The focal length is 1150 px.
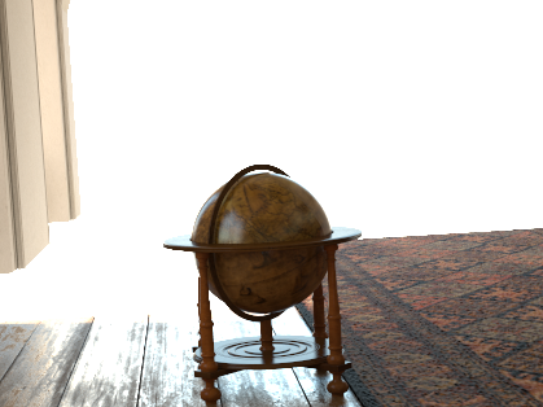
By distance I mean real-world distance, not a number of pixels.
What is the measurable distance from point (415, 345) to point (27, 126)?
9.06 m

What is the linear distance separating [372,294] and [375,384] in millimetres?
3643

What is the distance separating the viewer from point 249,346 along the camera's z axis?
25.0 ft

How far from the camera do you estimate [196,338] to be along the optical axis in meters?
9.25

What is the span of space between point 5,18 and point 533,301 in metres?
7.81

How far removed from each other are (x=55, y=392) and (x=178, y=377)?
0.86m

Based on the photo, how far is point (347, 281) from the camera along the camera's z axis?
11870mm

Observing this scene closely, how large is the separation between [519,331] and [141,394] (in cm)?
306

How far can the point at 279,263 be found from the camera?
7013 mm

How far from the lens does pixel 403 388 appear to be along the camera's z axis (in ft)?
23.5

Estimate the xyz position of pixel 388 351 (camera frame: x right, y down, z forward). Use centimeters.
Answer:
(82, 106, 829)

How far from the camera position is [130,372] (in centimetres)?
805

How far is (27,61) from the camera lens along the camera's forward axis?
1652 cm

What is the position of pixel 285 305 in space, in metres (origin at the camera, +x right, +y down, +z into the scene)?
(0.09, 0.64, 7.25)

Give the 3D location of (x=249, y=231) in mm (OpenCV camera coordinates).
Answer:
(-136, 170, 7001)

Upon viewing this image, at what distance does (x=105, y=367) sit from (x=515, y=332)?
3.07 m

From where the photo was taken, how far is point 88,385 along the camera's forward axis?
25.2ft

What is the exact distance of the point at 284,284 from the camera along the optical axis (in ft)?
23.2
